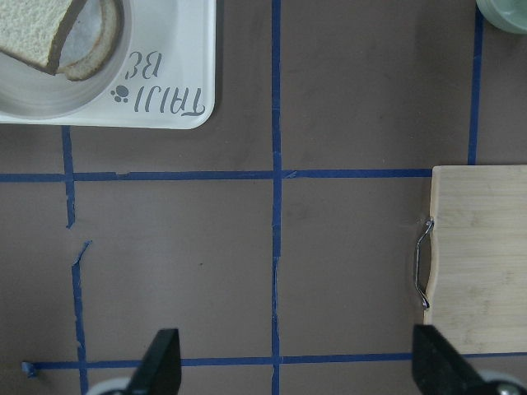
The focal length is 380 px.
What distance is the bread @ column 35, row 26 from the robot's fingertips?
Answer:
32.9 cm
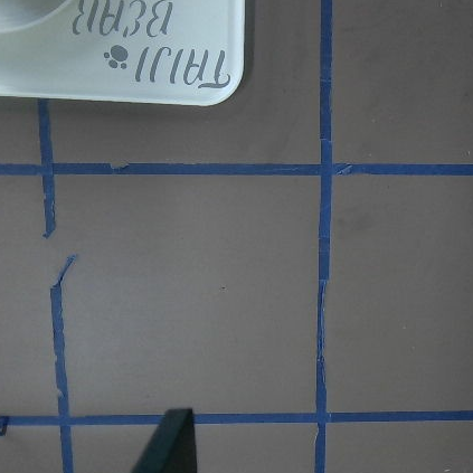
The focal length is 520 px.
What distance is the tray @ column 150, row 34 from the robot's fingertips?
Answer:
38.6 cm
